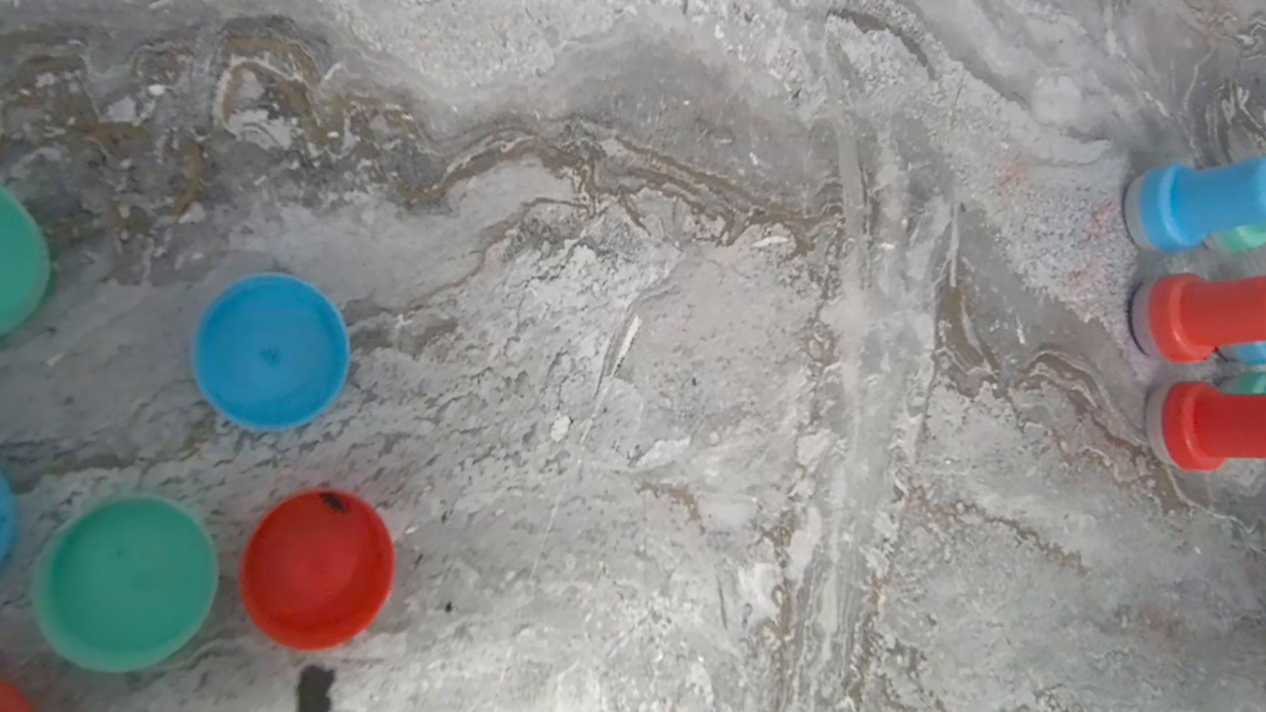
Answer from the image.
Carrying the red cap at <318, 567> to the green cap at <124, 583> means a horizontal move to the left in the frame.
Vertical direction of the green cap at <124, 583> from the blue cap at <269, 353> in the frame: down
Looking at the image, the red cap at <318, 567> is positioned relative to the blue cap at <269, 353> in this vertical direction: down.
